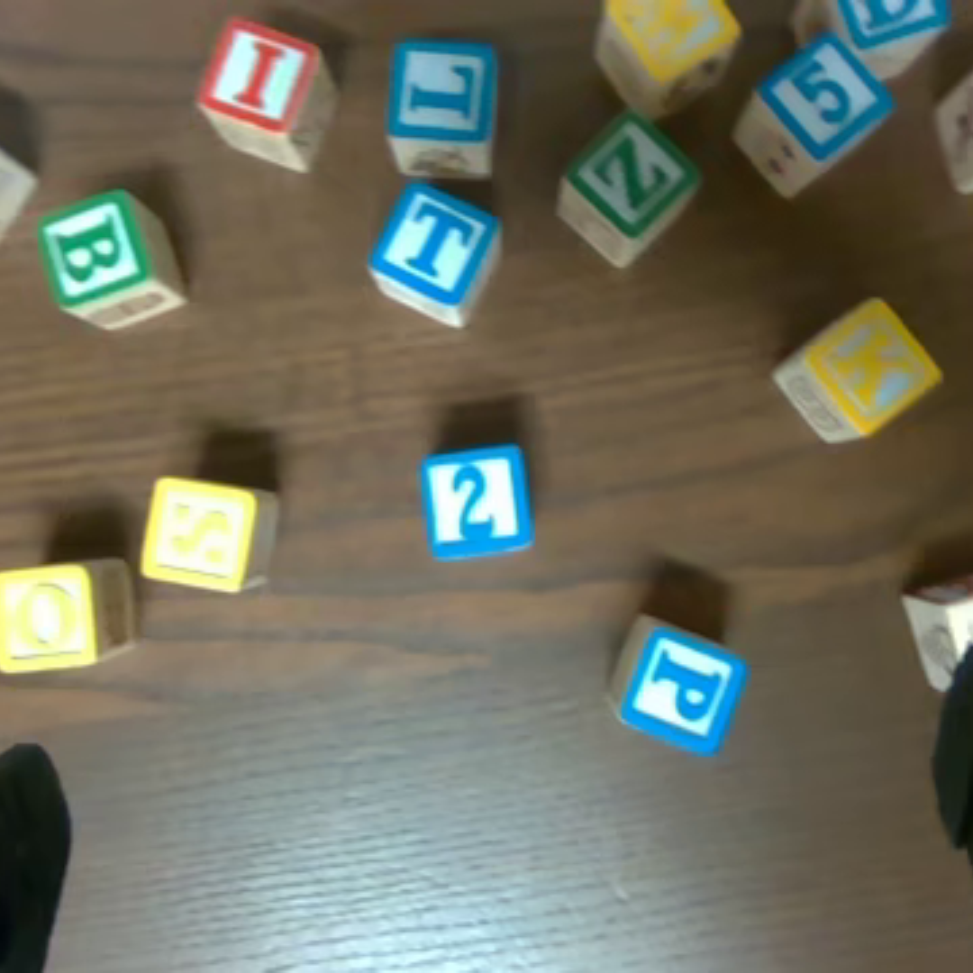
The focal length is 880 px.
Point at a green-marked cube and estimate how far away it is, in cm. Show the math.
Position in the image: (633, 179)
Edge pixels: (586, 152), (665, 226)
Size in pixels = √((665 − 586)² + (226 − 152)²) = 108 px
True size ≈ 3.2 cm
Depth = focal length × true size ÷ size in pixels = 880 × 3.2 ÷ 108 = 26.1 cm
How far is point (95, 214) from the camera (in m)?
0.261
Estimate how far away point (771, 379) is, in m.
0.288
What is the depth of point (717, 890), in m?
0.282
